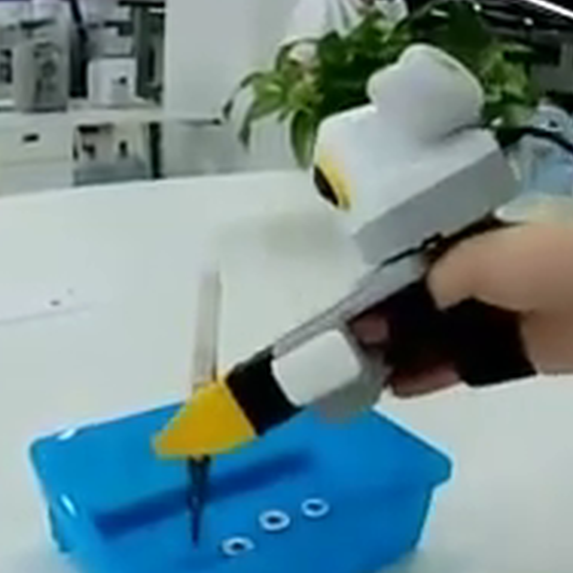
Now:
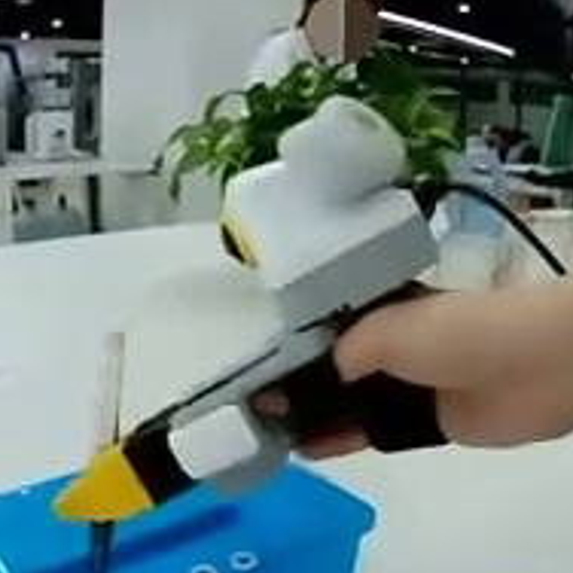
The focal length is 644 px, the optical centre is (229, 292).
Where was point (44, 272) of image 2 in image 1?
[113, 213]
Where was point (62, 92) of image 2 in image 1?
[124, 40]
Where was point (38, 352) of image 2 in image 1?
[104, 292]
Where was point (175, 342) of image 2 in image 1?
[243, 287]
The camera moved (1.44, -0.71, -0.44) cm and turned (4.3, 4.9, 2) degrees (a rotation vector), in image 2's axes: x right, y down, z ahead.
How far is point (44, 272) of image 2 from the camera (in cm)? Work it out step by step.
In image 1: (113, 213)
Lens distortion: too large to triangulate
Estimated depth ≈ 96.3 cm
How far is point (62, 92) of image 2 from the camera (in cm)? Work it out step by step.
In image 1: (124, 40)
Lens distortion: too large to triangulate
Estimated depth ≈ 506.2 cm
